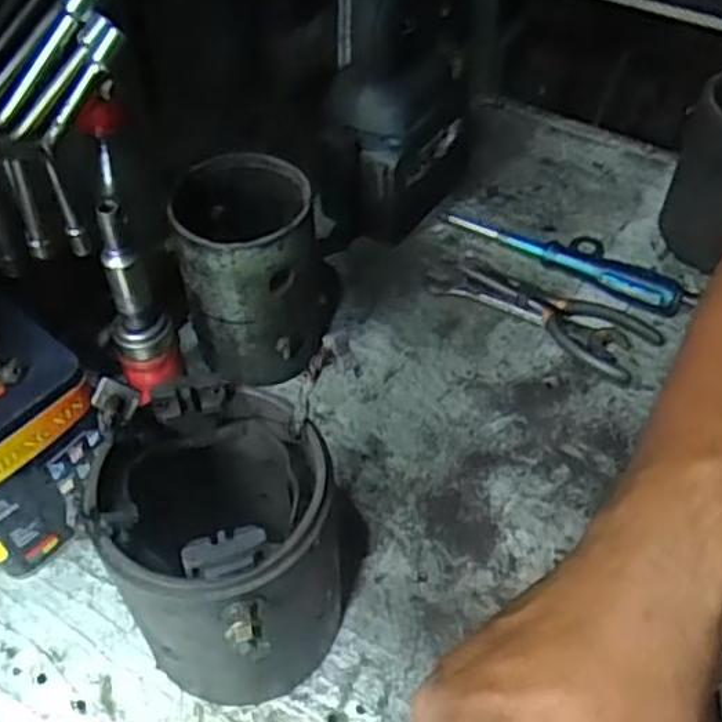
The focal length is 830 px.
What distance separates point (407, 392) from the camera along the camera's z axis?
59.3 cm

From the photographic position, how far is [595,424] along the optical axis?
57.5 centimetres

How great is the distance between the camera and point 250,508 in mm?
472

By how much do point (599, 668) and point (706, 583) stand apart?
49 mm

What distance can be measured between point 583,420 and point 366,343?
0.540 ft

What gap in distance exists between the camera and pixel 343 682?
461mm

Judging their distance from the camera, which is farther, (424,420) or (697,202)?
(697,202)

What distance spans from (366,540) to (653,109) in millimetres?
1518

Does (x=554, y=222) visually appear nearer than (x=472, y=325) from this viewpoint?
No

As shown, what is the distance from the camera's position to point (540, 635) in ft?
0.94

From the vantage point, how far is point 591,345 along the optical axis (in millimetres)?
621

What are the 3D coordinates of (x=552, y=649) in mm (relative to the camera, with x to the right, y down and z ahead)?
(64, 96, 280)

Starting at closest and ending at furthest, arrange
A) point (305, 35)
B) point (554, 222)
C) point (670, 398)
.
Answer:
point (670, 398) < point (554, 222) < point (305, 35)

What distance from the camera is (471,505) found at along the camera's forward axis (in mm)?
532

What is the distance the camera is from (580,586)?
0.29 m

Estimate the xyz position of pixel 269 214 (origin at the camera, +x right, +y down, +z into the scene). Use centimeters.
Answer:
(-6.3, -10.1, 57.7)

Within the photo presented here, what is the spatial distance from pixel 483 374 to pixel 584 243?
17.5cm

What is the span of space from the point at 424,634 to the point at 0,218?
0.33 m

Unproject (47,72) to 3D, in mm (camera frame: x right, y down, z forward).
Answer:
(-159, -146, 419)

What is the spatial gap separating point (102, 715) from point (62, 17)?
1.198ft

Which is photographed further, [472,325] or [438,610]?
[472,325]

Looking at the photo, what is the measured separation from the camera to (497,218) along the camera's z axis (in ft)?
2.40

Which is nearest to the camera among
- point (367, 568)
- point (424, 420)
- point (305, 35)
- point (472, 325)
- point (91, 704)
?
point (91, 704)
